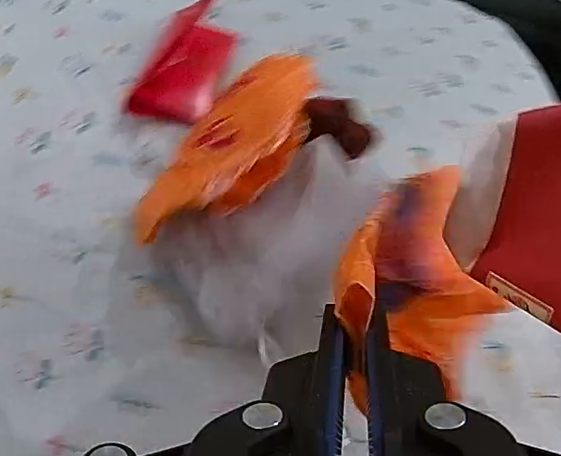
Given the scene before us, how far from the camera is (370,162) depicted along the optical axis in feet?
1.030

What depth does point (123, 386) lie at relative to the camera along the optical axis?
0.221 metres

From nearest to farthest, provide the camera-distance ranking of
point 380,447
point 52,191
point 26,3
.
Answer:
point 380,447 < point 52,191 < point 26,3

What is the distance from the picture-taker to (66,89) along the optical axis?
30.0cm

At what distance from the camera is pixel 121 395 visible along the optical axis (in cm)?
21.9

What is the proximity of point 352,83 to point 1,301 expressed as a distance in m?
0.269

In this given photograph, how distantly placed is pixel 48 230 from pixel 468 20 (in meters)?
0.405

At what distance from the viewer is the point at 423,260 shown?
0.144m

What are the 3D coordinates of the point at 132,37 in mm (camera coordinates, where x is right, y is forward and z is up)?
(-111, 335, 134)

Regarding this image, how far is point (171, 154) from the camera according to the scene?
291mm

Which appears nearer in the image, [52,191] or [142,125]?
[52,191]

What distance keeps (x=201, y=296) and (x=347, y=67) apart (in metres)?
0.205

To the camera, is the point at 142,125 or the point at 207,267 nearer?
the point at 207,267

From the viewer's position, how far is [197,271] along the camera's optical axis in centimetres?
25.7

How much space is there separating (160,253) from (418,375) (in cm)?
18.9

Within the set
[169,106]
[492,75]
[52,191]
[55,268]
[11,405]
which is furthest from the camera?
[492,75]

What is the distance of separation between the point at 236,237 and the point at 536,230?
159 millimetres

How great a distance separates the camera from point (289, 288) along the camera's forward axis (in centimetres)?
26.0

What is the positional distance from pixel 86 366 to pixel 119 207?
8.9 centimetres

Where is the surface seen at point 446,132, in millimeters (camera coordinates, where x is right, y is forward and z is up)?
(117, 342, 68)

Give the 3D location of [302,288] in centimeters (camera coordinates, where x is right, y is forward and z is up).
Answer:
(1.1, 26.0, -3.1)

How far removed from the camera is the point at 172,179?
0.830 feet

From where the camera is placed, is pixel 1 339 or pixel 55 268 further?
pixel 55 268
